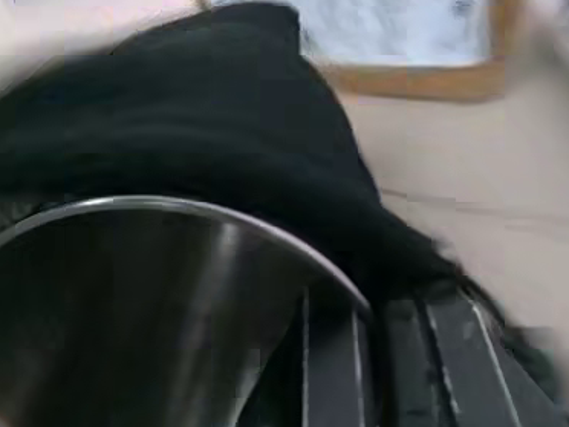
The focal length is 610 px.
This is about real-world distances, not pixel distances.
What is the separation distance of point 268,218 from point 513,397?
0.115 ft

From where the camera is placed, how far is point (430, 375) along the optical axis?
66mm

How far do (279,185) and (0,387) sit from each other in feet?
0.185

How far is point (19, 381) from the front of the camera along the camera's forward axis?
0.315 ft

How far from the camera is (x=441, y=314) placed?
0.073 metres

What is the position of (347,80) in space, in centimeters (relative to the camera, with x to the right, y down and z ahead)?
(2.7, -5.6, 25.6)

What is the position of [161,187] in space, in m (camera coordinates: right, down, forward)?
(-0.015, -0.003, 0.077)

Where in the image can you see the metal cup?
[112, 349]

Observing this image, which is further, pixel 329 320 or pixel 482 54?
pixel 482 54

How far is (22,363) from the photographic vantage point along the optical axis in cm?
9.6

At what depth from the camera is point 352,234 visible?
78 millimetres

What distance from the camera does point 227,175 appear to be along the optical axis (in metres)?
0.075

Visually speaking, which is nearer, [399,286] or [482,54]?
[399,286]

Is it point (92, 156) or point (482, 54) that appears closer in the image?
point (92, 156)

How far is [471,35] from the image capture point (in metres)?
0.220

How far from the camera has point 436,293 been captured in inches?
3.03
